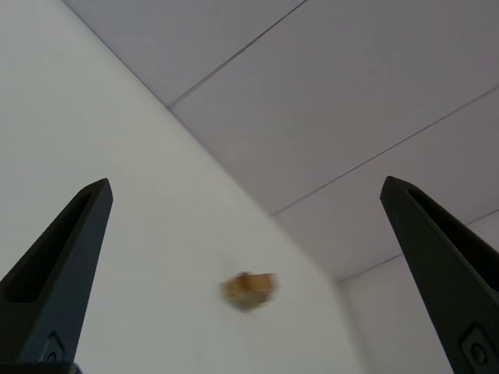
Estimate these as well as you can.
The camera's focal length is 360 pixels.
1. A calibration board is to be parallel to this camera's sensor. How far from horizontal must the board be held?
about 73°
